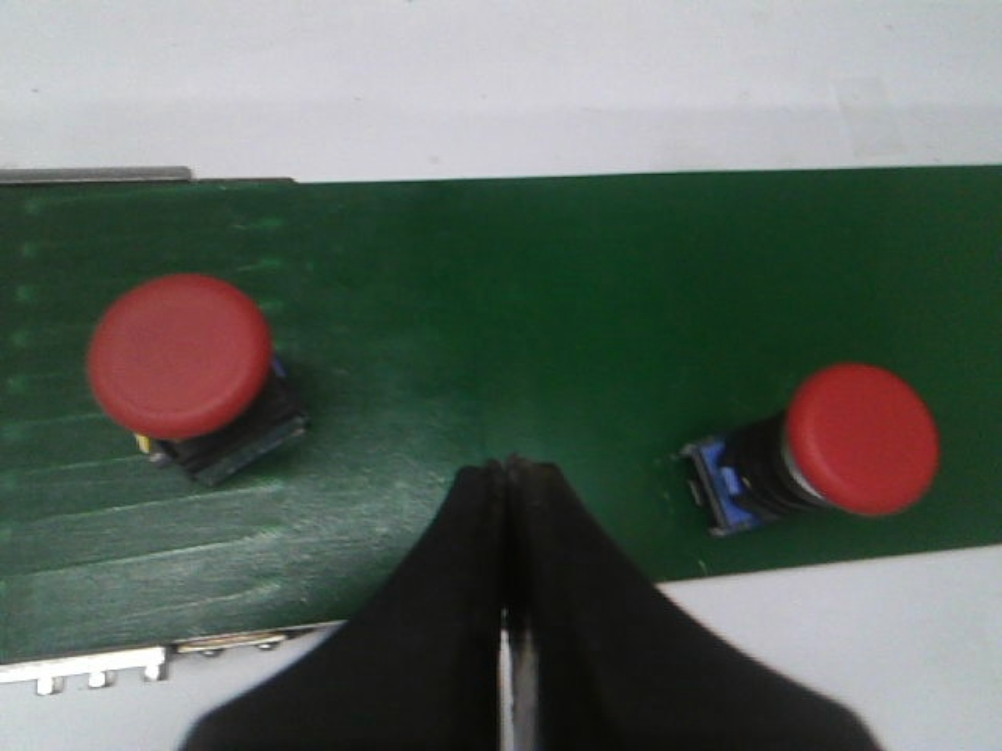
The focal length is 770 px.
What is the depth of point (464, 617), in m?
0.075
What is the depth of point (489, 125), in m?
0.364
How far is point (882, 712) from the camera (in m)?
0.307
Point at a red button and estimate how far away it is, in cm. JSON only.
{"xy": [179, 359], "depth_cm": 17.4}
